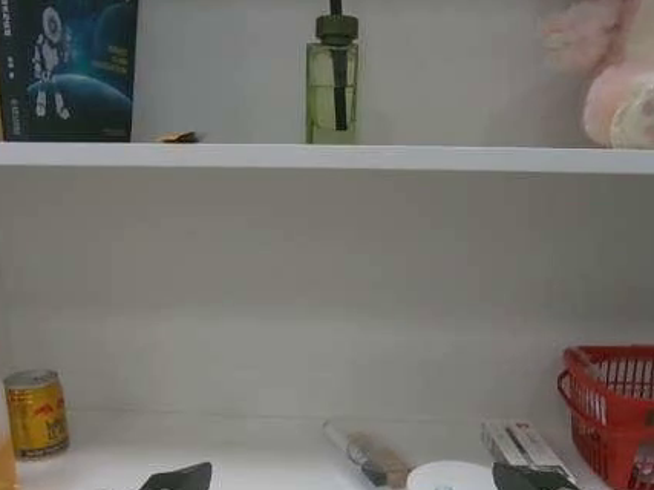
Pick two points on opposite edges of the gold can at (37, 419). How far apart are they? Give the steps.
Actual span: about 9.8 cm
Edge pixels: (31, 371), (43, 456)
Apparent span = sqrt((43 - 31)^2 + (456 - 371)^2) = 86 px
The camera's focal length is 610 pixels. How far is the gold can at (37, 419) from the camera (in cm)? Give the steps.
Depth = focal length * actual span / apparent span = 610 * 9.8 / 86 = 69.5 cm
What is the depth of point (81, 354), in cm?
80.2
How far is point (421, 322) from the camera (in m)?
0.763
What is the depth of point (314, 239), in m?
0.740
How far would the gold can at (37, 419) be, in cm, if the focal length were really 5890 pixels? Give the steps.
Depth = focal length * actual span / apparent span = 5890 * 9.8 / 86 = 671.2 cm
